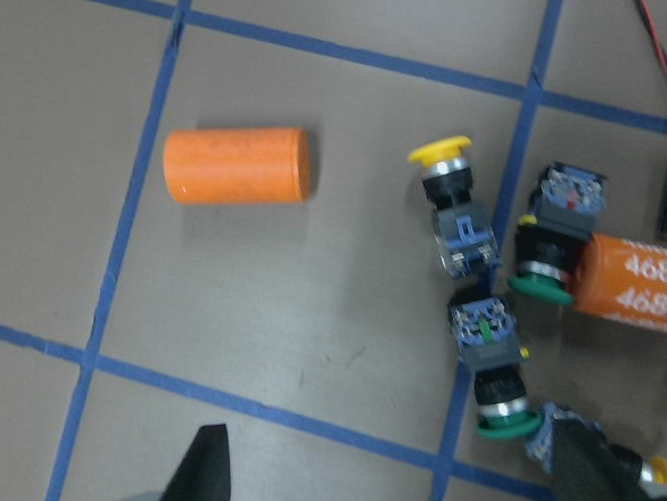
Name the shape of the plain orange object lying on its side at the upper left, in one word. Cylinder
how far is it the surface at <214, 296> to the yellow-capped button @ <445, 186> 6.5 inches or so.
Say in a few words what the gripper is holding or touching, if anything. Nothing held between the fingers
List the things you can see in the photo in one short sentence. There are two orange cylinders, several push buttons with yellow or green caps, blue lines on a grey surface, a bit of red wire and dark gripper fingertips.
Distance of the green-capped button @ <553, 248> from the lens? The camera is 11.9 inches from the green-capped button @ <553, 248>.
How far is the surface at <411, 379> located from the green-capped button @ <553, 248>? It's about 4.7 inches.
